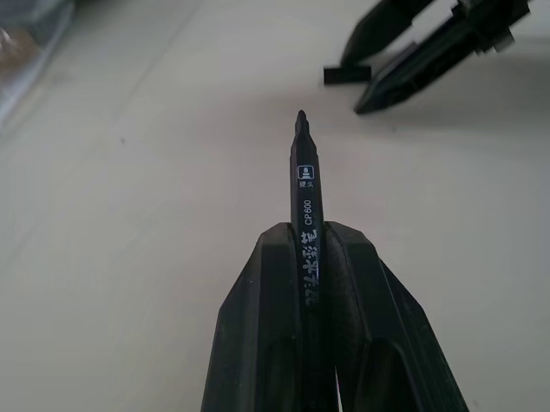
> Verify: the cap at (346, 75) has smaller depth from the camera than the marker at (307, 183).
No.
> what depth is point (388, 308) at
6.2 centimeters.
> From this vantage point, how far off is point (242, 332)?
6.0 centimeters.
> How far apart are point (297, 306) and point (313, 90) in real space, point to point?
19.4 centimeters.
> Please give distance of the marker at (307, 183) from point (337, 88).
15.1 centimeters.
> Guess how far point (337, 88) is from the lens.
22.6 centimeters.
> How far does point (297, 306) lie from the point of view of this shot?
6.2 centimeters.
